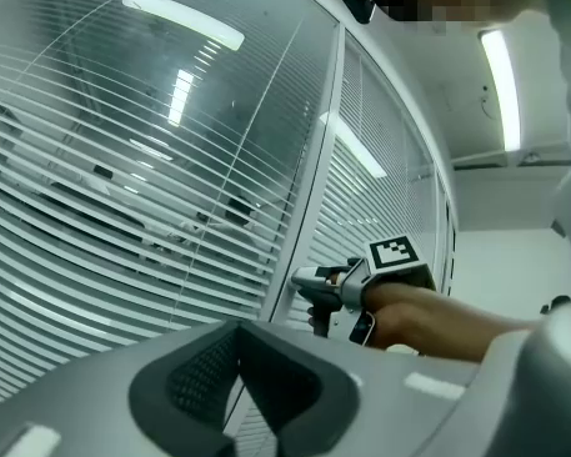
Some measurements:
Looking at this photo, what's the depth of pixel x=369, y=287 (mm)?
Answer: 207mm
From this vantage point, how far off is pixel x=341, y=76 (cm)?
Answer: 51.0cm
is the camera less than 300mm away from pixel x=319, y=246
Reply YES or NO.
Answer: NO
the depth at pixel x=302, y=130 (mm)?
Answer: 416mm
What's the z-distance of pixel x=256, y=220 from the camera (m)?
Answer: 0.330m
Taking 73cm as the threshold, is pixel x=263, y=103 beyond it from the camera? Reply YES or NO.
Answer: NO
